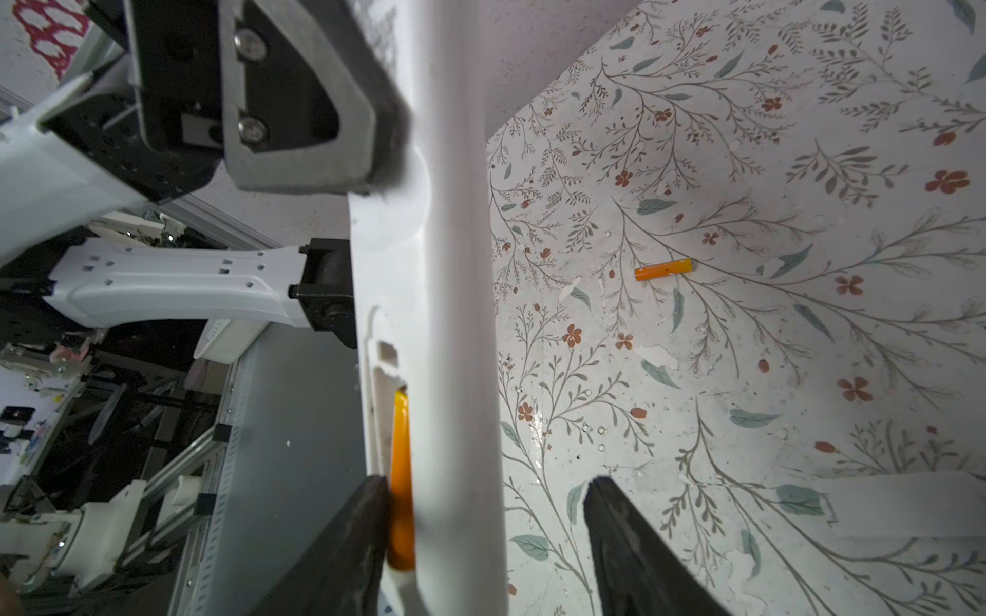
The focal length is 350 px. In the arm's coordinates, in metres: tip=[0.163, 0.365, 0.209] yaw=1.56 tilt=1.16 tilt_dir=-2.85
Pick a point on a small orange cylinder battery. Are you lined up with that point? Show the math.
Small orange cylinder battery: pixel (399, 453)
Going straight down, the gripper lands at: (485, 495)
Offset right in the image ≈ -0.010 m
Offset up in the image ≈ 0.008 m
Image right, in the arm's axes = (cos(yaw), sin(yaw)) = (cos(1.56), sin(1.56)) = (0.011, 1.000)
Image up, in the arm's axes = (-sin(yaw), cos(yaw)) = (-1.000, 0.011)
Move = offset right × image right + offset up × image up = -0.010 × (0.011, 1.000) + 0.008 × (-1.000, 0.011) = (-0.008, -0.010) m
New position = tip + move = (0.163, 0.365) + (-0.008, -0.010) = (0.155, 0.355) m
Distance to move = √((-0.008)² + (-0.010)²) = 0.013 m
Lined up (within 0.02 m)? 0.013 < 0.02, so yes
